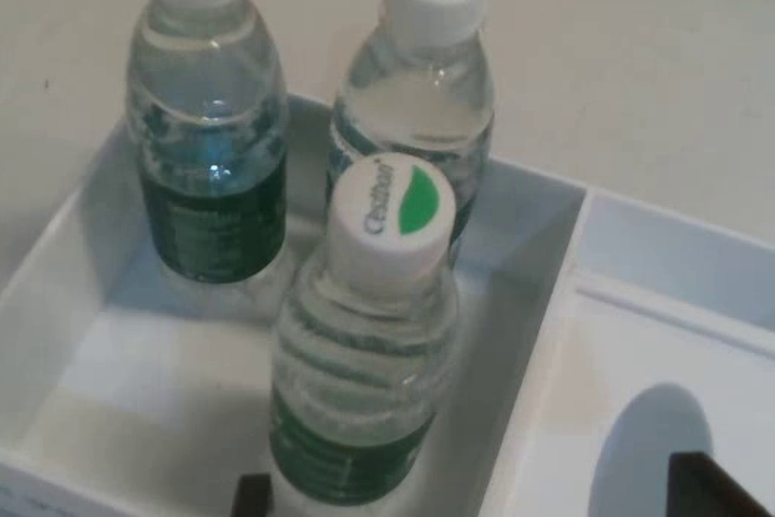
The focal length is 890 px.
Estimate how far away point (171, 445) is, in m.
0.395
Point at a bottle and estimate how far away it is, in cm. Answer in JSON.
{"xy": [366, 322], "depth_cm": 25.1}
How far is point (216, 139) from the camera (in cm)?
32.8
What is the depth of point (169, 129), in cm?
32.4
